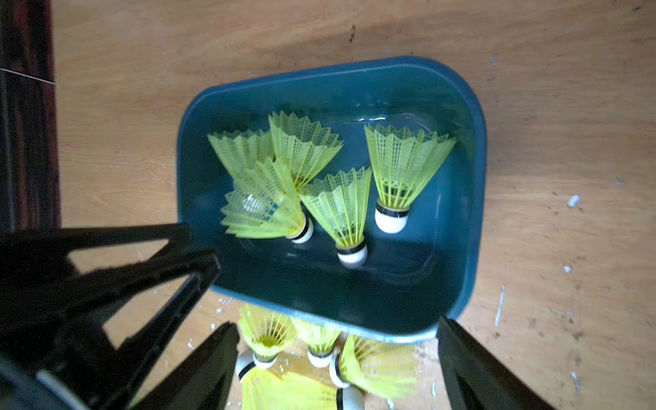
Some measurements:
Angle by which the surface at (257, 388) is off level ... 35°
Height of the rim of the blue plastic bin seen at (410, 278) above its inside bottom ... 6 centimetres
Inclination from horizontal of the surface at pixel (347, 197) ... 36°
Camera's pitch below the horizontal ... 67°
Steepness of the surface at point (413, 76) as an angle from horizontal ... 81°
